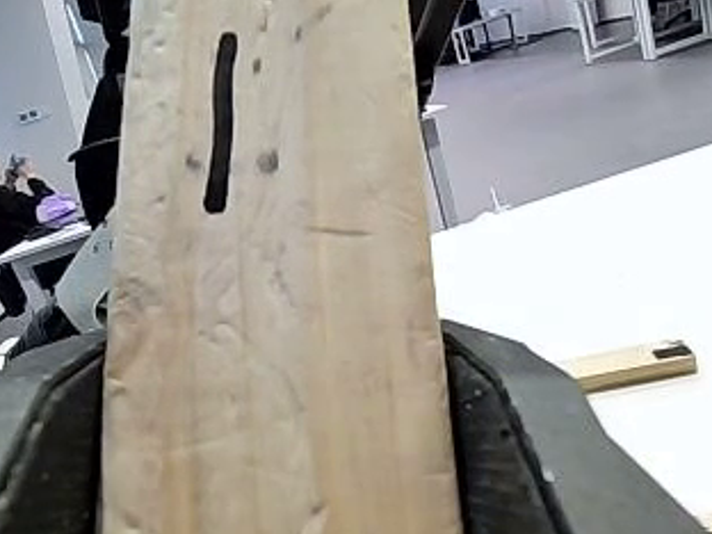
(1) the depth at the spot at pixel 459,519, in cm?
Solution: 7.4 centimeters.
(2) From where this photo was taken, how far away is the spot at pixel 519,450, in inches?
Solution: 2.6 inches.
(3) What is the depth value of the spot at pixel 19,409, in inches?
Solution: 2.5 inches.
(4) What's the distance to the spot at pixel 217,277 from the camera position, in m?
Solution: 0.080 meters.
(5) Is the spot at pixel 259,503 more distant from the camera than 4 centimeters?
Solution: Yep.
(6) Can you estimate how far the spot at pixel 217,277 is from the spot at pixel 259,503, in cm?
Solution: 2.6 centimeters.
